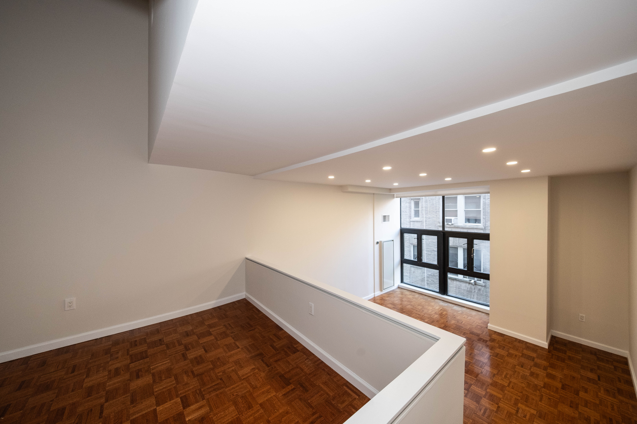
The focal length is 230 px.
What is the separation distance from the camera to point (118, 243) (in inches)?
112

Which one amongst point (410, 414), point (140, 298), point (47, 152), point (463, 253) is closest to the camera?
point (410, 414)

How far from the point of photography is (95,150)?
2.71 m

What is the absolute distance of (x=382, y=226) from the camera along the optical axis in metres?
6.16

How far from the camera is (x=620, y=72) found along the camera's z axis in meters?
0.87

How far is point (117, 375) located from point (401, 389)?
2.60 m

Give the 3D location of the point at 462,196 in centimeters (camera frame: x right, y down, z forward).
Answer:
(336, -35, 538)

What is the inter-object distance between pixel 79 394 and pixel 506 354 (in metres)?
4.71

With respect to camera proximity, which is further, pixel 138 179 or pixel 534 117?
pixel 138 179

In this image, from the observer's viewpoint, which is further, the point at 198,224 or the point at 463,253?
the point at 463,253

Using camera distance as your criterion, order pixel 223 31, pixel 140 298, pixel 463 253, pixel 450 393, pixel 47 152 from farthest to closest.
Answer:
1. pixel 463 253
2. pixel 140 298
3. pixel 47 152
4. pixel 450 393
5. pixel 223 31

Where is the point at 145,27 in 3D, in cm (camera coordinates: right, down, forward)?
(-233, -250, 312)

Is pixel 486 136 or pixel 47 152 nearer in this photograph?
pixel 486 136

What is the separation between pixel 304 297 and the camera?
8.63ft

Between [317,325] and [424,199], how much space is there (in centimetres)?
483

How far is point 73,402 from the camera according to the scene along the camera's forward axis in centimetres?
187

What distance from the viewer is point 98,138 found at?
273cm

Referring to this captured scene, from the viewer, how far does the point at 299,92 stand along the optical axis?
43.6 inches

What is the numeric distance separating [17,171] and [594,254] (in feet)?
23.3

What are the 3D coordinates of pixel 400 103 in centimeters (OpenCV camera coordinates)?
(43, -57, 120)

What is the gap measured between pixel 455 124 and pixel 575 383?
334 cm

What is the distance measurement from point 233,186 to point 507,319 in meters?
4.82

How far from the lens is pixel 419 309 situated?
491 cm
